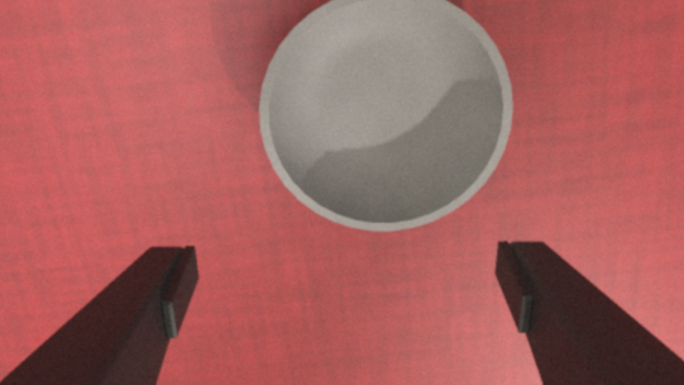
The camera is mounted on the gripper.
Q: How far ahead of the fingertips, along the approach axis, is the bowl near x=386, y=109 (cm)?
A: around 9 cm
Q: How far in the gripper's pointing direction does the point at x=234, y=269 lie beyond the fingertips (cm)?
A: around 9 cm
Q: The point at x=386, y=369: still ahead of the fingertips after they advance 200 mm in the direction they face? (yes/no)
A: no
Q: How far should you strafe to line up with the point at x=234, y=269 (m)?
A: left by 0.04 m
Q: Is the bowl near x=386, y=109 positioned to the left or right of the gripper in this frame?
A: right
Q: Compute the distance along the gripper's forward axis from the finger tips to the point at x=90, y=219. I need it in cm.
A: around 9 cm
